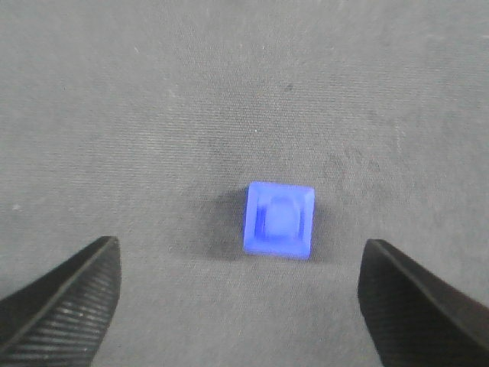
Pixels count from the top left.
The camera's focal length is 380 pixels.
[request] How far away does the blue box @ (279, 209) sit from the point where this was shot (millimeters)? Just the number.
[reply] 246
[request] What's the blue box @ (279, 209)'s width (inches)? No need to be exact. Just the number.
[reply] 2
